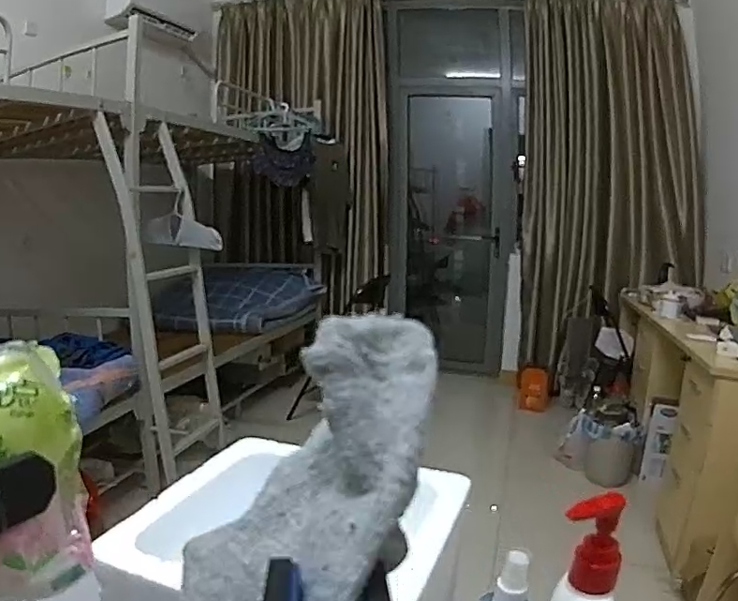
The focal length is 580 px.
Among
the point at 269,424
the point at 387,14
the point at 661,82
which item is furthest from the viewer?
the point at 387,14

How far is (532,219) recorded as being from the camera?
140.49 inches

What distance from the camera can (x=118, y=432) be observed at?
235.0 centimetres

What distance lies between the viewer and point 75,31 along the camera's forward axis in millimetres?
2667

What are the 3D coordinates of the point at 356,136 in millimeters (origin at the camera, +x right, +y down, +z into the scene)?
(-71, -1120, 3793)

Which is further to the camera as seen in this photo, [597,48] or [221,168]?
[221,168]

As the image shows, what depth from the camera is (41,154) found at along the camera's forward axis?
2.410 m

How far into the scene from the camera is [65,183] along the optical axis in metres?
2.718

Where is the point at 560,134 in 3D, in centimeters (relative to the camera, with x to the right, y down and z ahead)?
(122.0, -110.8, 345.9)

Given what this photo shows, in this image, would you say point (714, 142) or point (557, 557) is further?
point (714, 142)

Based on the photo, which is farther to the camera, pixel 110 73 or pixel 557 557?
pixel 110 73

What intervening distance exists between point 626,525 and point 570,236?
2.006 m

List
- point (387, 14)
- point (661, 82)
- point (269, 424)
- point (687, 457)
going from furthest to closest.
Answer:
1. point (387, 14)
2. point (661, 82)
3. point (269, 424)
4. point (687, 457)

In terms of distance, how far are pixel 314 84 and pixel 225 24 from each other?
93.4 cm

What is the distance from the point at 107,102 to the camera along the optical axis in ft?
5.624

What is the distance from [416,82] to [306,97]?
757mm

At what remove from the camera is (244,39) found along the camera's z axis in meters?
3.924

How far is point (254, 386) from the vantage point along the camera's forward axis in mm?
3159

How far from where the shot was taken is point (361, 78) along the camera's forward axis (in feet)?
12.301

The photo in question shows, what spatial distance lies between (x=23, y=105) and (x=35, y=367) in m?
1.712

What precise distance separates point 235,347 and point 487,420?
4.663 feet

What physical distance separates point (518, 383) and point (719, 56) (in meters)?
2.450

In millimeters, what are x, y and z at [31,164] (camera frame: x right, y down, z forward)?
(-1648, -771, 2482)
